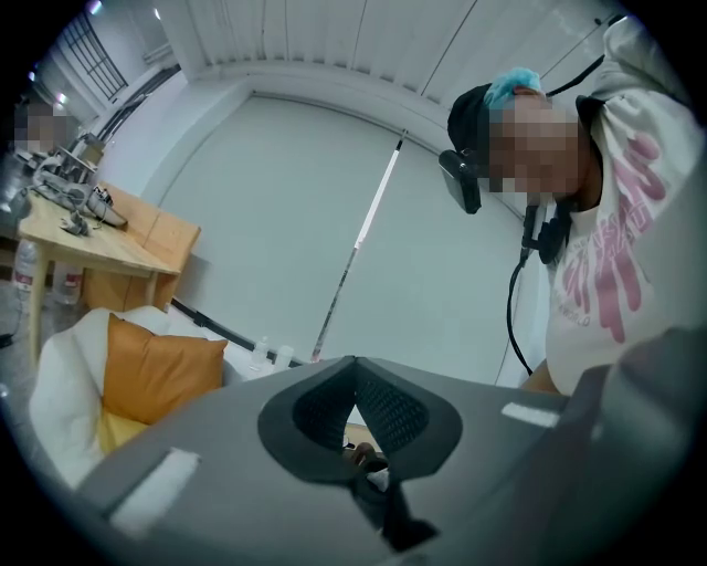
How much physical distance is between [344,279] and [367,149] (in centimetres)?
112.0

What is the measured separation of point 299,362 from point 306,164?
1.42 meters

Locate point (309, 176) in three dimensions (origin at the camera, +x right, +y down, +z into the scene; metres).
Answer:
(-0.344, -0.767, 1.101)

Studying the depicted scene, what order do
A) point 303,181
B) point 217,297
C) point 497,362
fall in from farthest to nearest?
1. point 497,362
2. point 303,181
3. point 217,297

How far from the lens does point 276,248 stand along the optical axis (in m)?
1.01

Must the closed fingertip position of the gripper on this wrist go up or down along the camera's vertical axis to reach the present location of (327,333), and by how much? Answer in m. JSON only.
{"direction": "down", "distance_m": 0.287}

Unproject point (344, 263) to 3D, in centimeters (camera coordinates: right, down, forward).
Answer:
(-7.9, -10.3, 107.5)

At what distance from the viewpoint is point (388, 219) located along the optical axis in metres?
1.16

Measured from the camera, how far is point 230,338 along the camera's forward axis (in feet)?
3.05

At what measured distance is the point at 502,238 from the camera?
1.38 meters

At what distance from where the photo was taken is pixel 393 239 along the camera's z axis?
1150mm

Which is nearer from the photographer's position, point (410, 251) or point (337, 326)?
point (337, 326)

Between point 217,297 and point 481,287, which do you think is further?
point 481,287

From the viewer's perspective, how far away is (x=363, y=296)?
107.3 centimetres

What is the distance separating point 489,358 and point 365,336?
4.064ft

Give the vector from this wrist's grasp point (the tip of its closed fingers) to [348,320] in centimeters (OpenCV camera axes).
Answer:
(-5.7, 20.5, 93.2)

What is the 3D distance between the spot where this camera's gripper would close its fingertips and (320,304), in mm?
950

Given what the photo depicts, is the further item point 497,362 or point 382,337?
point 497,362

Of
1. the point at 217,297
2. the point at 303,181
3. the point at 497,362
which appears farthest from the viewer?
the point at 497,362

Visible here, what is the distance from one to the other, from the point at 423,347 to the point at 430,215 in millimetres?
1025

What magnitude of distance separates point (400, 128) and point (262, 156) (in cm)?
128.8

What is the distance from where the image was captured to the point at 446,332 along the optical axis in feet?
3.77

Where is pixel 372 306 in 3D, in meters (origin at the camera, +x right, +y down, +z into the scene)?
(0.108, 0.179, 1.075)

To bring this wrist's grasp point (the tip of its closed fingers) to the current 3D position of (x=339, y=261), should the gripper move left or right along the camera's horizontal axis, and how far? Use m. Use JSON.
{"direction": "left", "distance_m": 0.115}

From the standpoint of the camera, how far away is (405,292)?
112.2cm

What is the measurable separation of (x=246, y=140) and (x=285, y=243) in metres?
1.09

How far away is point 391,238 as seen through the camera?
1.15 m
